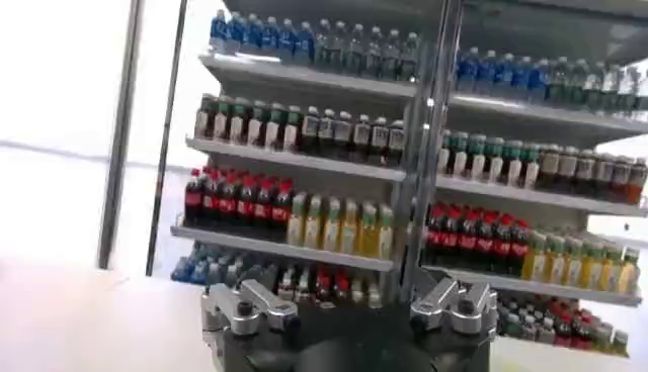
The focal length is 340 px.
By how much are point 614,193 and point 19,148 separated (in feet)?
10.01

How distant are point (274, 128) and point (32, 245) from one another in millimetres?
1742

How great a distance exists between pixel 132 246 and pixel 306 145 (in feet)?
4.37

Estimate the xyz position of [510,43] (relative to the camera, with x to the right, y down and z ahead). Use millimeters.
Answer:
(897, -708, 1600)

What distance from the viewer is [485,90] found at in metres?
1.40

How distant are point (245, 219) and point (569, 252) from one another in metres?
1.31

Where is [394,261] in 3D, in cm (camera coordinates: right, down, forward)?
(27.3, 27.8, 131.2)

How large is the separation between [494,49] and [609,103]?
0.55 metres

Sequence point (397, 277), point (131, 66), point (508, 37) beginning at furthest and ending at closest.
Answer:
point (131, 66), point (508, 37), point (397, 277)

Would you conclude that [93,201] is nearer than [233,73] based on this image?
No

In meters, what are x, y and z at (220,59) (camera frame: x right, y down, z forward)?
(-0.423, -0.531, 1.345)

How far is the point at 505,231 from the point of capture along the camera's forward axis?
1346 millimetres

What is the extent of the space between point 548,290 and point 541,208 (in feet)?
1.64

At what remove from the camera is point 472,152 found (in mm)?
1374

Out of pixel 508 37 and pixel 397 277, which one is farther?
pixel 508 37

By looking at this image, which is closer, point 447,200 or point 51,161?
point 447,200

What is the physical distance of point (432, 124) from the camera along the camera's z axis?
4.011 feet

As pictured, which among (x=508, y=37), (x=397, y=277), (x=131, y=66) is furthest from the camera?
(x=131, y=66)

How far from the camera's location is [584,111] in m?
1.40

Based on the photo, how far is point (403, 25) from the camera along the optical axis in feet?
4.97

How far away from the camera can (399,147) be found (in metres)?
1.36

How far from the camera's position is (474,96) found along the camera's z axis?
54.53 inches

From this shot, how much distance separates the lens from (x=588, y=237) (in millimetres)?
1451
